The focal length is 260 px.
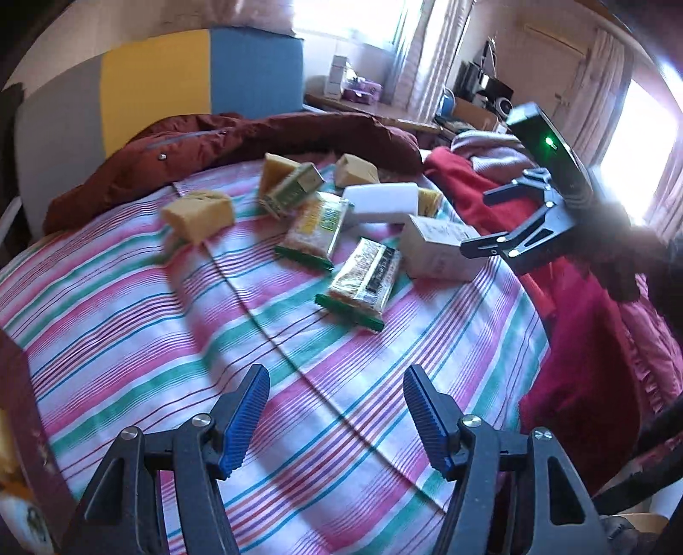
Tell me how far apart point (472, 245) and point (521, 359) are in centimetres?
14.0

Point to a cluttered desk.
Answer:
[384, 111]

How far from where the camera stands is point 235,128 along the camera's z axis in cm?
35.0

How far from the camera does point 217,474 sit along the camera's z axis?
61 mm

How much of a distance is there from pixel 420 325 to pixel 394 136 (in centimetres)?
36.9

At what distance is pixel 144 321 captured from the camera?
7.04 inches

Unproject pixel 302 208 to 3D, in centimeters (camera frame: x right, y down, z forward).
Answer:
(-3.6, -9.9, 27.5)

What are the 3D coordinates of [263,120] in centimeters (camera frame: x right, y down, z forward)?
(-12.5, -30.8, 36.6)

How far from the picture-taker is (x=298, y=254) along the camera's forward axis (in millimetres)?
250

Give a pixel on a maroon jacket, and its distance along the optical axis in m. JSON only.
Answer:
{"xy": [256, 137], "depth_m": 0.372}

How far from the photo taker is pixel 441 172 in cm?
43.4

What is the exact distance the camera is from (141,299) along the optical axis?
191 millimetres

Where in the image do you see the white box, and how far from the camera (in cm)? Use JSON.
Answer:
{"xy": [440, 252], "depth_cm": 25.5}

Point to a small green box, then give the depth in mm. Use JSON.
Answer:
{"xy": [290, 190], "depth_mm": 267}

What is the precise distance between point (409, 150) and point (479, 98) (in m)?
2.178

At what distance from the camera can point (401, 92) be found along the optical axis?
121.3 cm

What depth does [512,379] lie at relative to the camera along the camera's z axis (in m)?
0.210

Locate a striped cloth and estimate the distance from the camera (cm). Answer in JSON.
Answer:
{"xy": [171, 325], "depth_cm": 18.9}

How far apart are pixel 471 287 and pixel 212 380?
290 mm

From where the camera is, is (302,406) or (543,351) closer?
(302,406)

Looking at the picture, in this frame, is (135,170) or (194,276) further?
(135,170)
